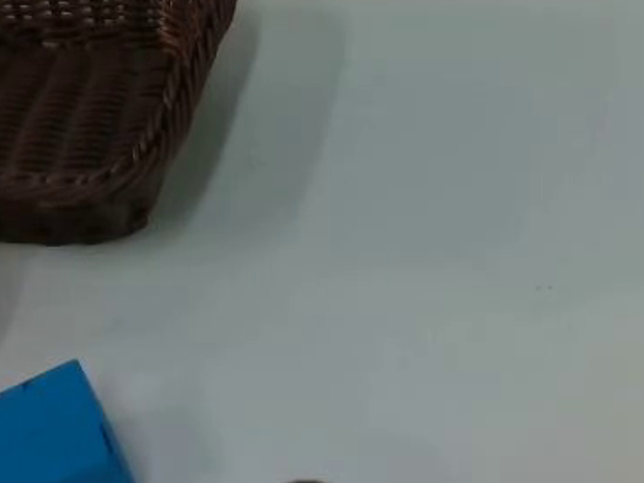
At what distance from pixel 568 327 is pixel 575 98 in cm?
14.7

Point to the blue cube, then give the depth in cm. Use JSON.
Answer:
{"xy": [50, 464], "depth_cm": 39.6}

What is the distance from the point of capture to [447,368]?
45.9 cm

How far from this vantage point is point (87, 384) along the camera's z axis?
41.7 centimetres

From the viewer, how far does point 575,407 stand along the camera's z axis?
1.438 feet

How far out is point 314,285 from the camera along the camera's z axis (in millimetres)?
497

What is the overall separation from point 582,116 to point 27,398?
0.303 meters

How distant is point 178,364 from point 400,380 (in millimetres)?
98

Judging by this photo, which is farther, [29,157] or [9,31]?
[9,31]

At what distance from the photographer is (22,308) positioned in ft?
1.675

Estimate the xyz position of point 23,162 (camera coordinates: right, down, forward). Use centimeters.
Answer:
(-14.9, -3.9, 55.4)

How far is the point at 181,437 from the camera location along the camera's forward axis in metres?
0.453

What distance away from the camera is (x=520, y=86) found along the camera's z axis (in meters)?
0.568

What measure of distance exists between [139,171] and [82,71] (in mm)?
144

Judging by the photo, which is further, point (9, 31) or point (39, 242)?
point (9, 31)

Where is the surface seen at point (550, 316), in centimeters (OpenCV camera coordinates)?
(10.0, 3.3, 46.9)

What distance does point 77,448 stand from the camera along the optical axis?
1.307 ft

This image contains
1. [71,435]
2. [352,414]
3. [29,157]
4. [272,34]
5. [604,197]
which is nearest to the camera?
[71,435]
